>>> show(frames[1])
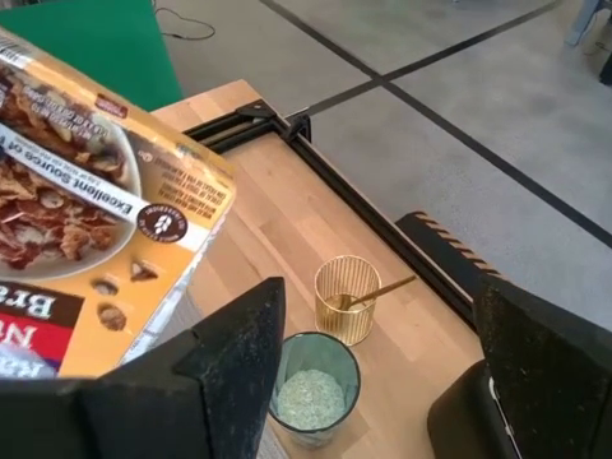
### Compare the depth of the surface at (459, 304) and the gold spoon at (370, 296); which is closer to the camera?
the gold spoon at (370, 296)

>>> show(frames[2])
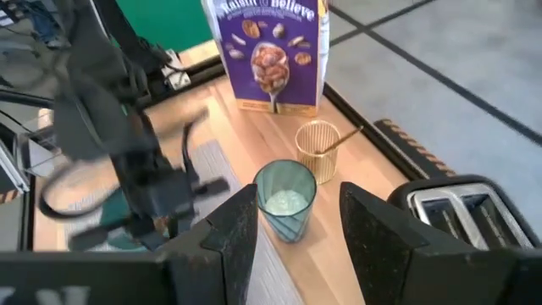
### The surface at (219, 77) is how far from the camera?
79.8 centimeters

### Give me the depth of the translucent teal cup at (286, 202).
45.5 centimeters

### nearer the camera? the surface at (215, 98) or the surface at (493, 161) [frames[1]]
the surface at (215, 98)

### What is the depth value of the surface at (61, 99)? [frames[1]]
27.3 centimeters

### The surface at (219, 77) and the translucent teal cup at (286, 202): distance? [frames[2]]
48.7 centimeters

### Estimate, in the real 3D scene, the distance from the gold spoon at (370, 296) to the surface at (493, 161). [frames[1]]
181.7 centimeters

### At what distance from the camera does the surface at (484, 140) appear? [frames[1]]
212.2 centimeters

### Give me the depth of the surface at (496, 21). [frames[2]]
219.3 centimeters

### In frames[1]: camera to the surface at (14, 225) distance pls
31.3 centimeters

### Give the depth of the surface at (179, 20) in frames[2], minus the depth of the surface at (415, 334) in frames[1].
116.2 centimeters

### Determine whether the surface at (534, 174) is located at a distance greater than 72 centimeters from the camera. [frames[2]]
yes

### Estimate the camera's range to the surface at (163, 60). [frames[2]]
69.0 centimeters

